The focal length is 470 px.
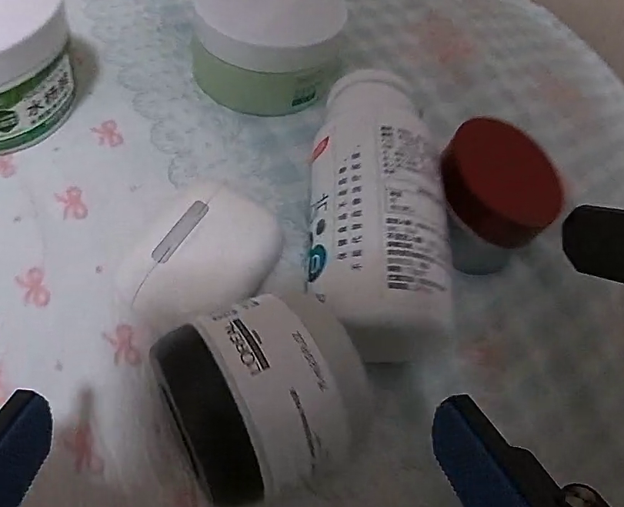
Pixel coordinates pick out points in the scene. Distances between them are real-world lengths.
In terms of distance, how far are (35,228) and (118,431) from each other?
0.080 m

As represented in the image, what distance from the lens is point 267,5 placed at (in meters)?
0.182

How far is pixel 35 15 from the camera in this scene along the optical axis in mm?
141

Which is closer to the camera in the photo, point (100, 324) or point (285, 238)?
point (100, 324)

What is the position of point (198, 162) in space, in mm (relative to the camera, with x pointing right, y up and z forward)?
(-44, 36, 179)

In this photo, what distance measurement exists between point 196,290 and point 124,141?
75 millimetres

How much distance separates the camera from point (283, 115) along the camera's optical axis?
20.0 cm

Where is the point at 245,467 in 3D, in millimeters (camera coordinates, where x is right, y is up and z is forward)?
(-15, -52, 105)

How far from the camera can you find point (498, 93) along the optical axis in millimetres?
248

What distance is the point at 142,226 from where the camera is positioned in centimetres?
16.0

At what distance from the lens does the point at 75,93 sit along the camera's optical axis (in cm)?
18.5

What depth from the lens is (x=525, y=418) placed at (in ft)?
0.491

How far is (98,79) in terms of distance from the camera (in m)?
0.193

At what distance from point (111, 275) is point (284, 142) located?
0.089m

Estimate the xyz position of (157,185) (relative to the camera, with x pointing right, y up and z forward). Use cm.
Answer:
(-5.7, 2.6, 17.0)

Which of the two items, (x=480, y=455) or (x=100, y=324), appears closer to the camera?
(x=480, y=455)

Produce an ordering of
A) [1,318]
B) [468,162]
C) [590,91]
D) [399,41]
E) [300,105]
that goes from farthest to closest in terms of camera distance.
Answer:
[590,91]
[399,41]
[300,105]
[468,162]
[1,318]

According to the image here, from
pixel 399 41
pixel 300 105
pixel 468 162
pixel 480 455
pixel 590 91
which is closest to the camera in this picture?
pixel 480 455

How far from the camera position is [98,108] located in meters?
0.184

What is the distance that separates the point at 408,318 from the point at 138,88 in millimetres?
153

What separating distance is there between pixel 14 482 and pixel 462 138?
0.172m

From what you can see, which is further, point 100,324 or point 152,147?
point 152,147

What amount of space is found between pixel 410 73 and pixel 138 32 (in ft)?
0.469
